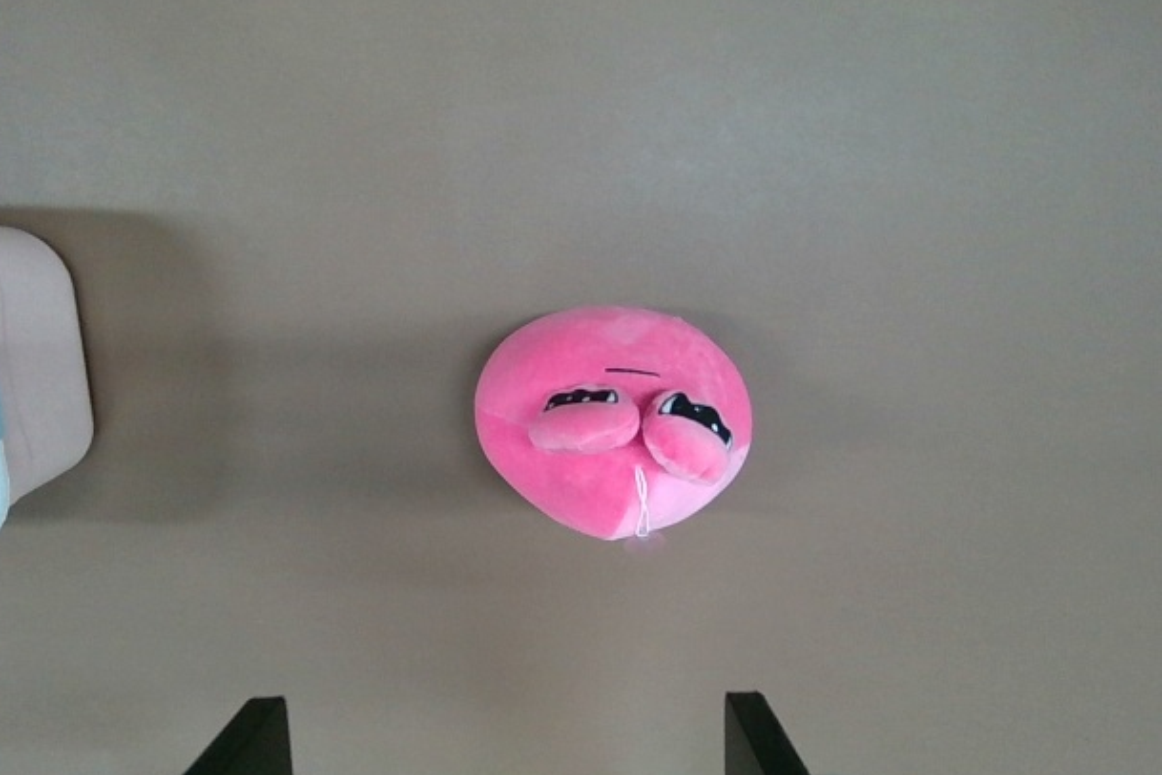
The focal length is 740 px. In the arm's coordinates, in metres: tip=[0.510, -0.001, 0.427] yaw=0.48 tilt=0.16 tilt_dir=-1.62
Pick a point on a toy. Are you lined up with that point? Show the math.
Toy: pixel (613, 415)
Spot straight below the gripper: (568, 433)
Offset right in the picture ~ 0.024 m
Offset up in the picture ~ 0.010 m
Picture right, in the arm's axes = (cos(yaw), sin(yaw)) = (cos(0.48), sin(0.48)) = (0.887, 0.462)
Picture up, in the arm's axes = (-sin(yaw), cos(yaw)) = (-0.462, 0.887)
Move = offset right * picture right + offset up * picture up = 0.024 * (0.887, 0.462) + 0.010 * (-0.462, 0.887) = (0.017, 0.020) m
Goal = tip + move = (0.510, -0.001) + (0.017, 0.020) = (0.527, 0.019) m
Length of the move = sqrt(0.017**2 + 0.020**2) = 0.026 m
Lined up (within 0.02 m)? 0.026 >= 0.02, so no
